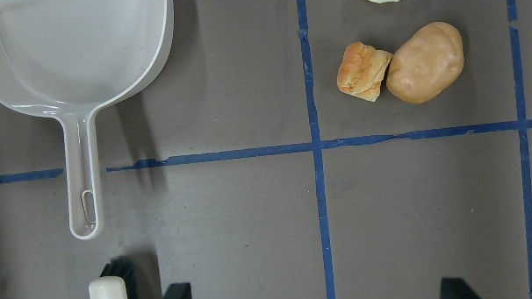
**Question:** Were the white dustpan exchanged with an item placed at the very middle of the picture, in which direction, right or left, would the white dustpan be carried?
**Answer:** right

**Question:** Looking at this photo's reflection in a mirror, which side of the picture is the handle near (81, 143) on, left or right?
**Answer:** right

